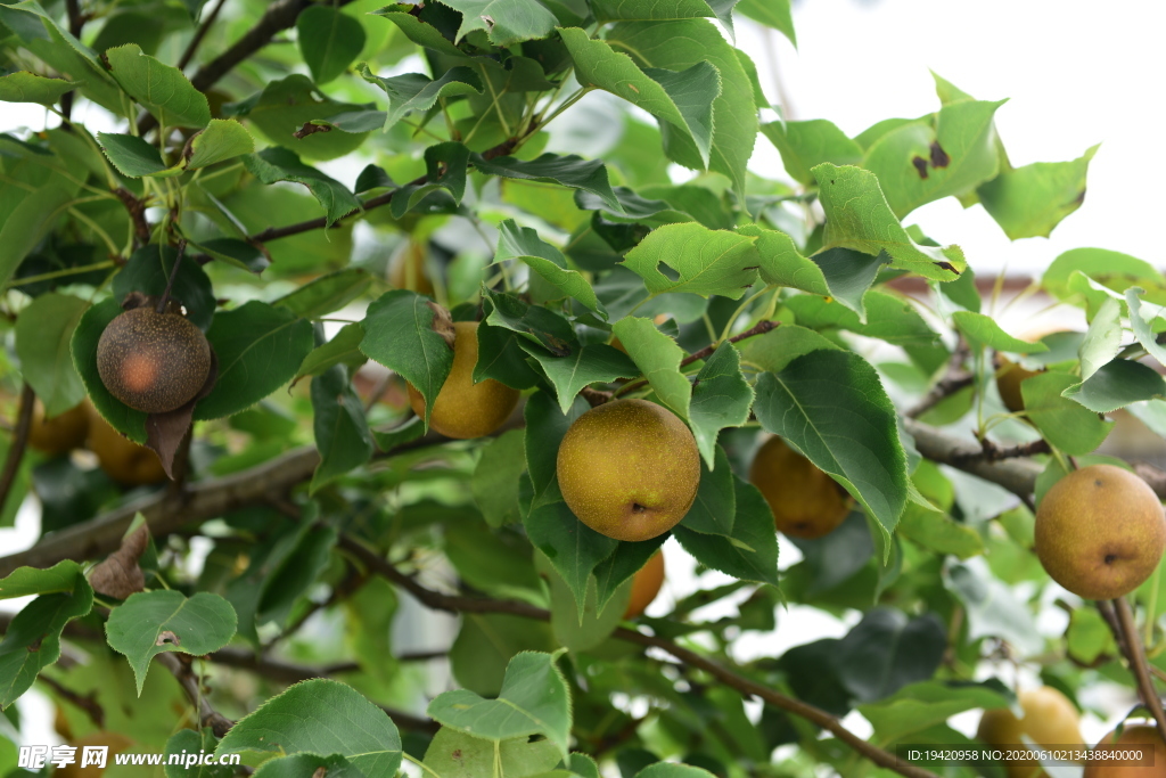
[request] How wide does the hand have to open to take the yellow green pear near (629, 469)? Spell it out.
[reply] five centimetres
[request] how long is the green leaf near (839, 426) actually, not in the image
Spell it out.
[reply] eight centimetres
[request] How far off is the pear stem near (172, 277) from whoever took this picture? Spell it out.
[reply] forty-seven centimetres
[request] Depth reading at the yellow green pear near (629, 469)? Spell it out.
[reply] forty centimetres
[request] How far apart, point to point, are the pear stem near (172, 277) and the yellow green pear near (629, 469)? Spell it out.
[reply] twenty centimetres
